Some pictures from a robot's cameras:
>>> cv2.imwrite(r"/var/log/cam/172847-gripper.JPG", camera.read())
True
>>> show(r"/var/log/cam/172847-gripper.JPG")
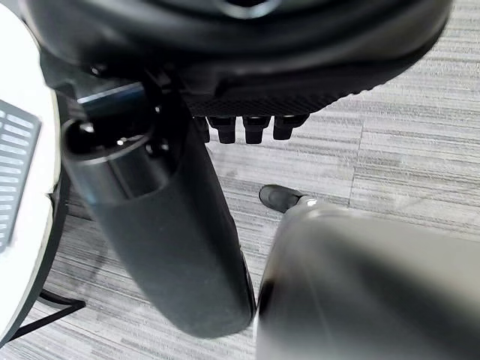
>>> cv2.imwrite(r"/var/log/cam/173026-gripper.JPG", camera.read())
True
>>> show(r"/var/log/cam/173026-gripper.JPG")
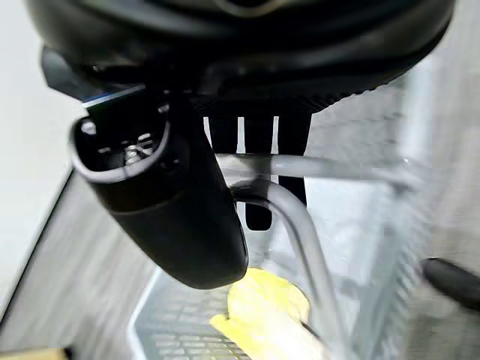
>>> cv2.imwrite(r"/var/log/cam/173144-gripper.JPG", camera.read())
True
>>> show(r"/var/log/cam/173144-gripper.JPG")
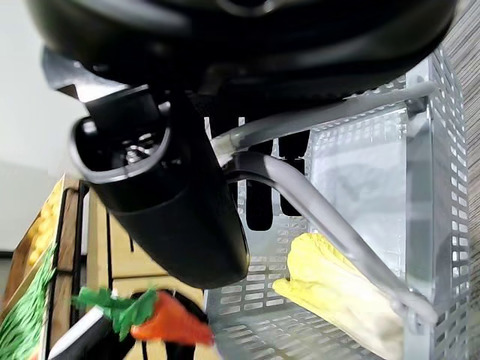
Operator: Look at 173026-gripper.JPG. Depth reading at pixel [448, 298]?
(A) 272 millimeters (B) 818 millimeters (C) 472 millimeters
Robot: (C) 472 millimeters
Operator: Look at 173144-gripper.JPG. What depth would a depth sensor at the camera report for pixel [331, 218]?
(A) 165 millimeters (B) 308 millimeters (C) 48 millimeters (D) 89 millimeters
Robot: (D) 89 millimeters
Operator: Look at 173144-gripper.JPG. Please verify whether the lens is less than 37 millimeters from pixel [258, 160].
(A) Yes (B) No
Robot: (B) No
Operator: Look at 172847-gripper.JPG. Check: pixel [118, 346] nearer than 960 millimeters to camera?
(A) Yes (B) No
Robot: (A) Yes
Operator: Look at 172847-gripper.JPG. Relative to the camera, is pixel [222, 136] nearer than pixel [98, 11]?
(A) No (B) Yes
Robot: (A) No
